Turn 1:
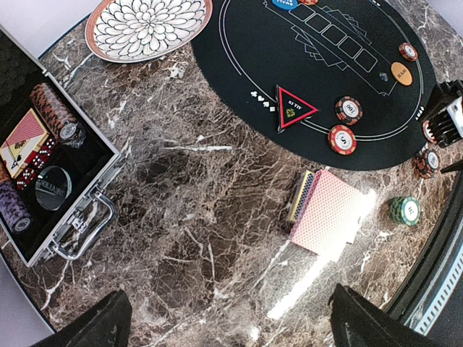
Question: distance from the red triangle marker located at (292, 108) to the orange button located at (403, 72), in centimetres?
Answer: 25.5

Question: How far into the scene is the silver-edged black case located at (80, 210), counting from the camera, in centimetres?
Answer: 27.7

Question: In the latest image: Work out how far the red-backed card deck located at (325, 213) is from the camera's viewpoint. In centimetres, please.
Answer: 26.3

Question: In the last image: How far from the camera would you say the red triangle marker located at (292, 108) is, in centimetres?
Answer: 31.2

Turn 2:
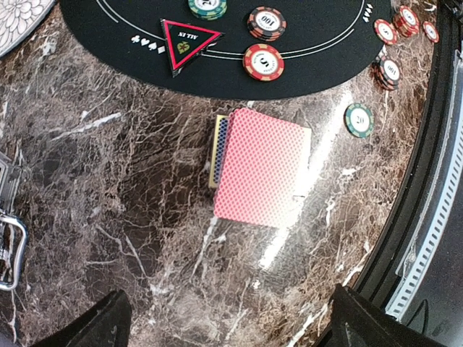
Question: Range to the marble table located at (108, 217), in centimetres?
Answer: 22.6

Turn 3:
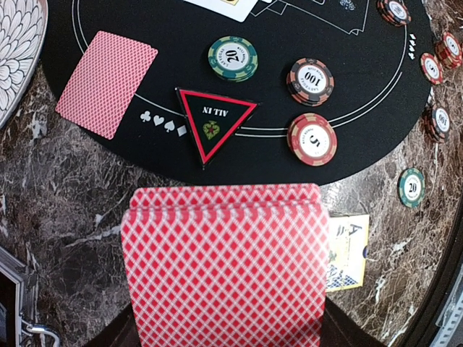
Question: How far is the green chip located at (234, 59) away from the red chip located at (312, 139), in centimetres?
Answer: 9.0

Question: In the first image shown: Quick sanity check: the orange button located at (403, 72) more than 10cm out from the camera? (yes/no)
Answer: yes

